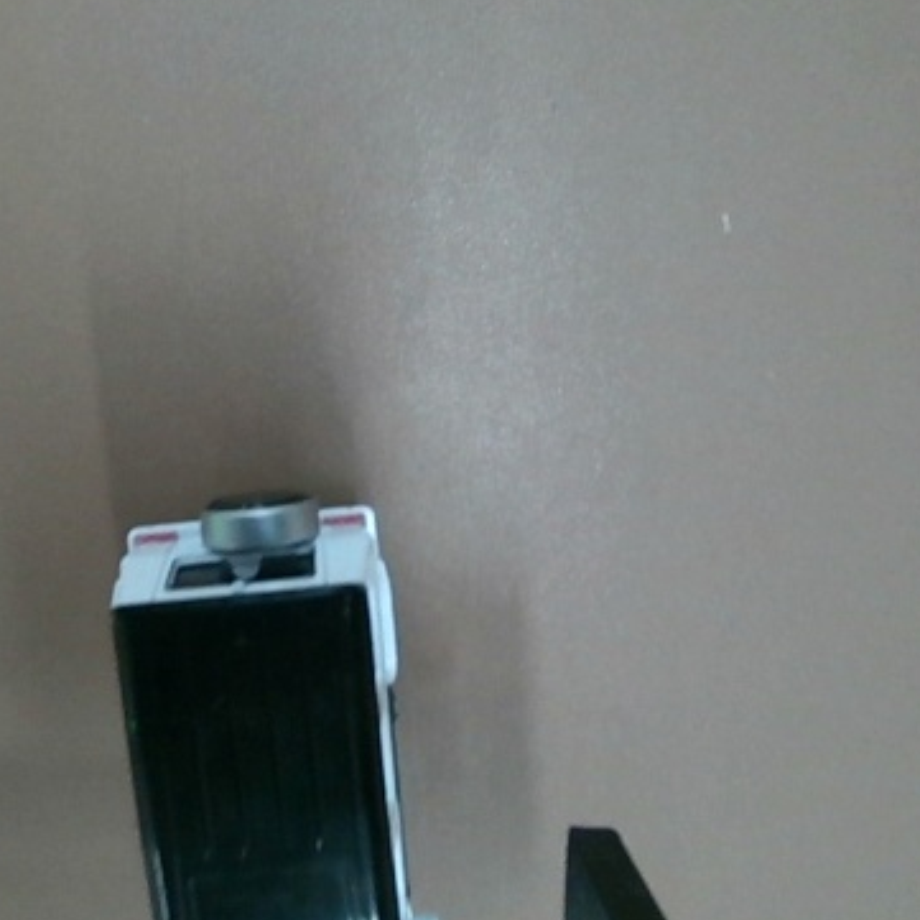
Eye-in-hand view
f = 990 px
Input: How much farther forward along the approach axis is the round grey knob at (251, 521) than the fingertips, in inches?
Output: 0.8
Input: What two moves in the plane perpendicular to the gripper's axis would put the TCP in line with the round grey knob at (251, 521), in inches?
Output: left by 0.3, then up by 2.1
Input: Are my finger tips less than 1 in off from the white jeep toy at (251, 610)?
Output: no
